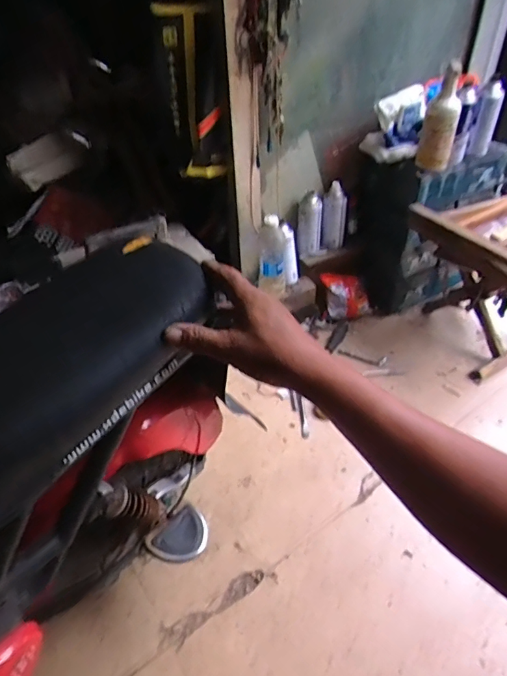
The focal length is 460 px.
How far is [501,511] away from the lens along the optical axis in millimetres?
334

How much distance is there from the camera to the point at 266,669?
0.690 m

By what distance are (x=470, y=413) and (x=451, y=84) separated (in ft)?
2.387

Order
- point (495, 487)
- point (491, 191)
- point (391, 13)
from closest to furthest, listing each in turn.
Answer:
1. point (495, 487)
2. point (391, 13)
3. point (491, 191)

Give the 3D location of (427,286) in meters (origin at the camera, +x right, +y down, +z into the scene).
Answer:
(0.483, -0.142, 1.268)

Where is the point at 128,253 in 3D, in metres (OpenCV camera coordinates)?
(-0.133, -0.090, 0.485)

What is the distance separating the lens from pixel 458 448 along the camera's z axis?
0.363 meters

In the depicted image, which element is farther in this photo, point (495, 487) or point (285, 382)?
point (285, 382)

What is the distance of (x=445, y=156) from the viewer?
3.363ft

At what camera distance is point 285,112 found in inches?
38.89

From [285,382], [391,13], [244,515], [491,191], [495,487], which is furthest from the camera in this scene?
[491,191]

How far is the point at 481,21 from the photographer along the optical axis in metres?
1.136

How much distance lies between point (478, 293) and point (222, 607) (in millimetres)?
933

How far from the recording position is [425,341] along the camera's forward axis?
114.5 centimetres

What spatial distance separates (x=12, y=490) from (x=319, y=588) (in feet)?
1.962

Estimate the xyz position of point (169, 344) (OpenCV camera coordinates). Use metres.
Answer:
(-0.080, 0.006, 0.433)

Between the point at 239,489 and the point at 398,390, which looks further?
the point at 398,390

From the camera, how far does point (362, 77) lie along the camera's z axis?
1.046 meters

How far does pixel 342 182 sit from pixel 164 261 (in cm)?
79.5

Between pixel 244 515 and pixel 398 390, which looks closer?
pixel 244 515

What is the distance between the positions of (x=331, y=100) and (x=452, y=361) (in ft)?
2.279

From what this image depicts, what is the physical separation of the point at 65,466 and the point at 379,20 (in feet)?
3.616

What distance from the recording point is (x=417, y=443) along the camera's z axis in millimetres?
365
